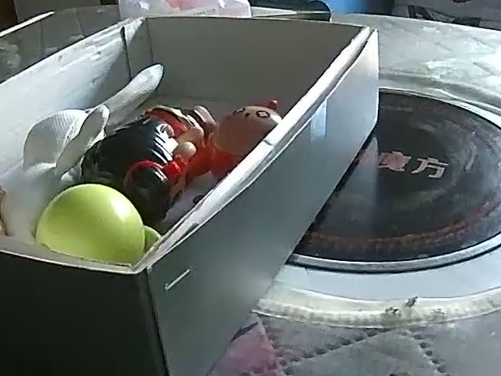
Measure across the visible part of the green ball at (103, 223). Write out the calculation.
True size ≈ 4.8 cm
Edges: (43, 211), (144, 232)
Size in the image = √((144 - 43)² + (232 - 211)²) = 103 px
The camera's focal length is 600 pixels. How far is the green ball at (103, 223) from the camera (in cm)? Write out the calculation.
Distance = focal length × true size / size in the image = 600 × 4.8 / 103 = 28.0 cm
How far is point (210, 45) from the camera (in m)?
0.444
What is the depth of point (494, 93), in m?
0.439
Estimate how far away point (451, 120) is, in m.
0.410
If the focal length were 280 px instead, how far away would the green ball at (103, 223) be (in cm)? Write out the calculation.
Distance = focal length × true size / size in the image = 280 × 4.8 / 103 = 13.0 cm
